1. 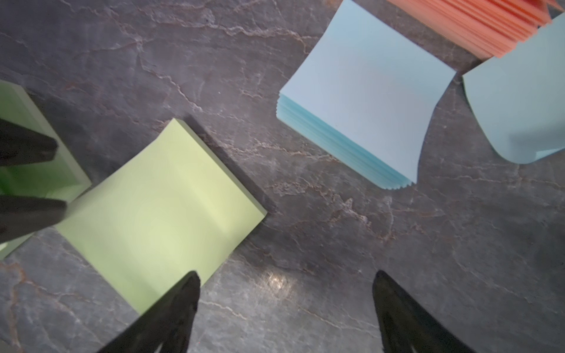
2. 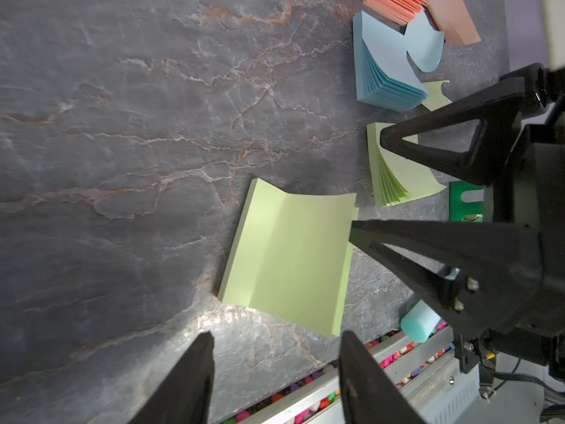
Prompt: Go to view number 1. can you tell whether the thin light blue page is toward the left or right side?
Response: right

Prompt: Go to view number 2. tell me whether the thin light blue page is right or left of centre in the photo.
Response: right

